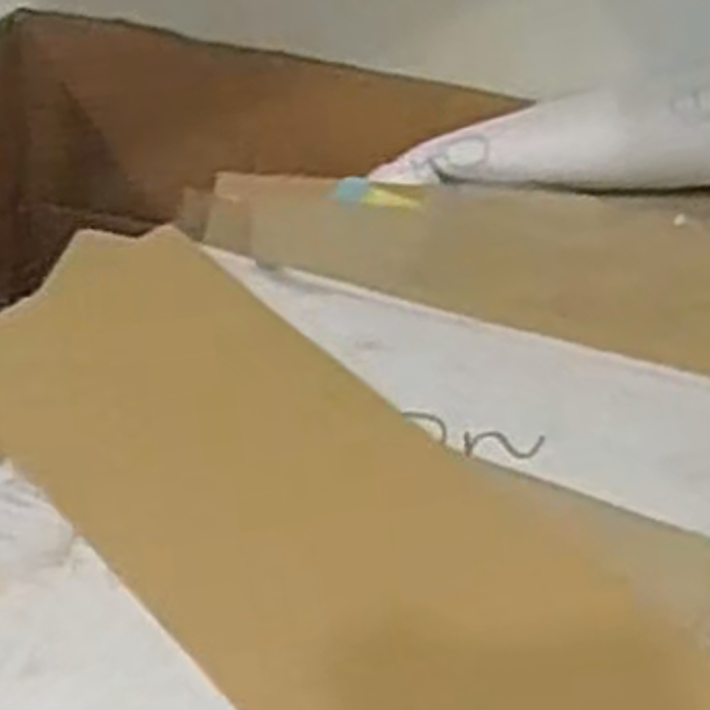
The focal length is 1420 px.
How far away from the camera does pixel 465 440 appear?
60.3 centimetres

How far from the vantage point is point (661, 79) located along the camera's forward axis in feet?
2.436

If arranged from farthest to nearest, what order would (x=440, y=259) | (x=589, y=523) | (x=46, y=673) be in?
1. (x=440, y=259)
2. (x=589, y=523)
3. (x=46, y=673)

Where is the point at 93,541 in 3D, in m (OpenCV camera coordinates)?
(-0.103, 0.074, 0.555)

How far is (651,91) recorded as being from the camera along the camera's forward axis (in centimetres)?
74.7

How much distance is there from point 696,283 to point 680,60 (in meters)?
0.118

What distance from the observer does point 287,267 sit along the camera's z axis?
0.688 meters

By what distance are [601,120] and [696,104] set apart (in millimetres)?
49

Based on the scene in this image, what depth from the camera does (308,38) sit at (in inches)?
31.29

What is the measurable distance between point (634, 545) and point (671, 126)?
27.2 cm

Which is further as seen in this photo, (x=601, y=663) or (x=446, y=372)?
(x=446, y=372)

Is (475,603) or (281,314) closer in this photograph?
(475,603)

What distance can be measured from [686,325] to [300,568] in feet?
0.836

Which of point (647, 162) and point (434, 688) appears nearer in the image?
point (434, 688)

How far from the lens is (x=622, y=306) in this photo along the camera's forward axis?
0.704m

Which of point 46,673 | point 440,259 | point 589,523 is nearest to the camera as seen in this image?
point 46,673

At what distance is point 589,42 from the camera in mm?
746

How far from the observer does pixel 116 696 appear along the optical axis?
514mm

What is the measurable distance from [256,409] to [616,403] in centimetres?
15.7

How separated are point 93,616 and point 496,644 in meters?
0.152

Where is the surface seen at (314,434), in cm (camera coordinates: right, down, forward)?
(-1.7, 3.3, 58.7)

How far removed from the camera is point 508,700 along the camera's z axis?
1.731 ft

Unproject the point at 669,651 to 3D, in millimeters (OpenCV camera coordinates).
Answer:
(115, 109, 533)
